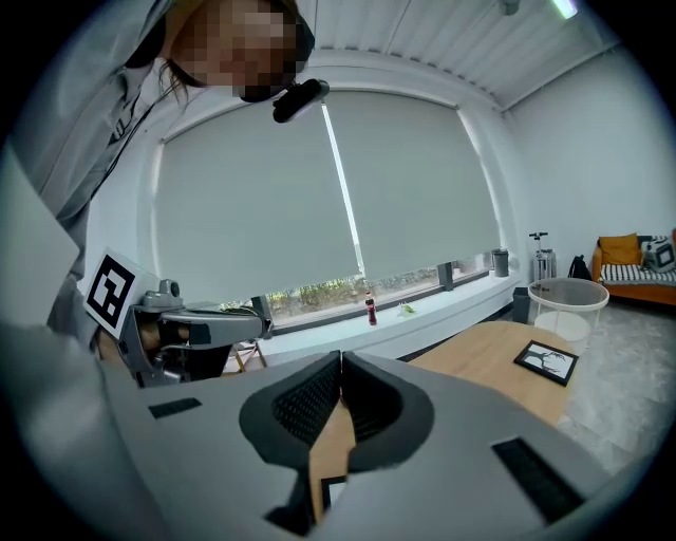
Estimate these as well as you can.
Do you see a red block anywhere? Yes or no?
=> no
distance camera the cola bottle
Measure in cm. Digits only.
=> 110.7
